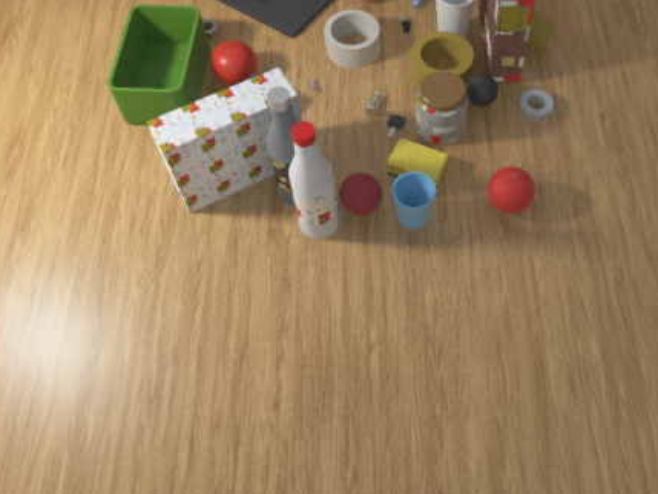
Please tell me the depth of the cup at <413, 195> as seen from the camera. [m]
I'd say 1.17 m.
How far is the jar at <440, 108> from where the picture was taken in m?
Maybe 1.16 m.
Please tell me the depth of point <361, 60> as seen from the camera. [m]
Roughly 1.32 m.
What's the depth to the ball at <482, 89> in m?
The depth is 1.23 m.
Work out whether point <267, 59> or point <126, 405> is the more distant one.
I think point <267, 59>.
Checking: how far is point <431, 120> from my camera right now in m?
I'd estimate 1.19 m.
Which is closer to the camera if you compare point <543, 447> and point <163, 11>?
That would be point <543, 447>.
